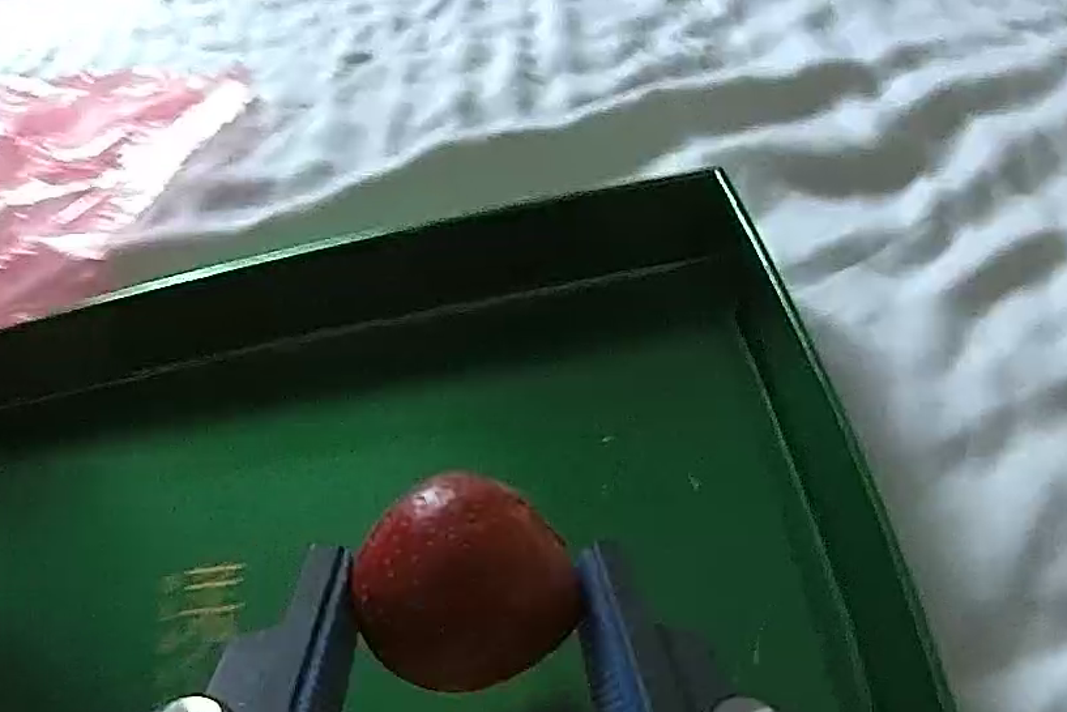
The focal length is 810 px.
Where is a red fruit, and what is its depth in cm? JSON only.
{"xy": [465, 598], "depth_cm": 10.2}
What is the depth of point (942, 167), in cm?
22.1
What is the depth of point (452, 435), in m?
0.206
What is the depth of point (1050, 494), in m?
0.149
